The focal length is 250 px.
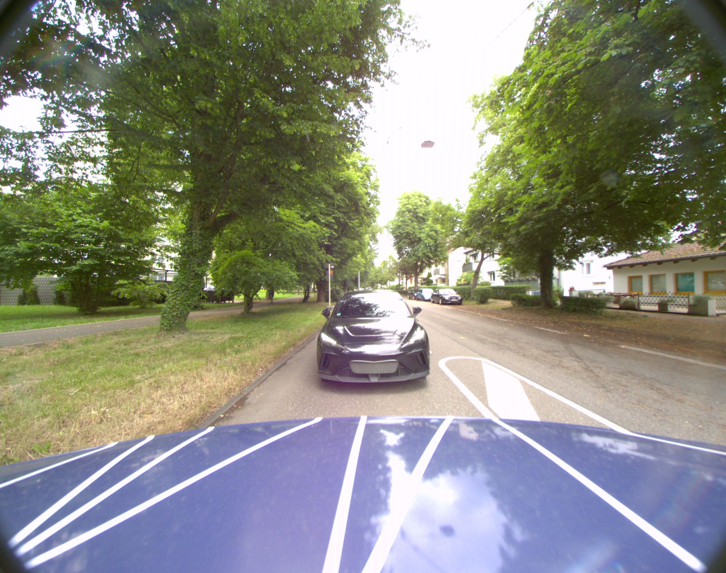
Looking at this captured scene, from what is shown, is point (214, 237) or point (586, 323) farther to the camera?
point (586, 323)

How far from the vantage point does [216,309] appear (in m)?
17.0

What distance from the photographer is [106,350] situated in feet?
19.6

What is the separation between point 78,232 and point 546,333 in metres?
18.5

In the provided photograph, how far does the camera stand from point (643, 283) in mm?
15506

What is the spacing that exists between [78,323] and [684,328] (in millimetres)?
22944

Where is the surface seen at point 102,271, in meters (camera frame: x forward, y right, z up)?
(11.87, -12.19, 0.82)

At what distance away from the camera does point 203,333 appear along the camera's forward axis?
8.35 m

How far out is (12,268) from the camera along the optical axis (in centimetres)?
1082

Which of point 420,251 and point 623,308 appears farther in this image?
point 420,251

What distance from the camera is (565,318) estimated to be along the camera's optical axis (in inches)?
457

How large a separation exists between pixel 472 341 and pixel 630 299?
48.7 ft

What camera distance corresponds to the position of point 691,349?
6.32m

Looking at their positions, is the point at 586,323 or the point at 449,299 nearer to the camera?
the point at 586,323

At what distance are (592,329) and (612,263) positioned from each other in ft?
39.2

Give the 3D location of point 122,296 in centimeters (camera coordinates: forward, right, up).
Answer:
(1649, -1563, -50)

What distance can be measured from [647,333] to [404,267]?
1597 inches

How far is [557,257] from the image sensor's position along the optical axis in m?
15.0

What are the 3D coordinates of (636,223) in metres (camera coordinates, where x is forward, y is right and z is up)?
(11.44, 12.23, 2.93)

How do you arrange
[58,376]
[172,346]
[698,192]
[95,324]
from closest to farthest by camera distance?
[58,376]
[172,346]
[698,192]
[95,324]

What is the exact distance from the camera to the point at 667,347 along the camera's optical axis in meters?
6.65

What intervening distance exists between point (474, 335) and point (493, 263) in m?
20.5

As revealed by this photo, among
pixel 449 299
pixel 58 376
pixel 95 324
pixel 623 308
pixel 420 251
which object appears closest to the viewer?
pixel 58 376
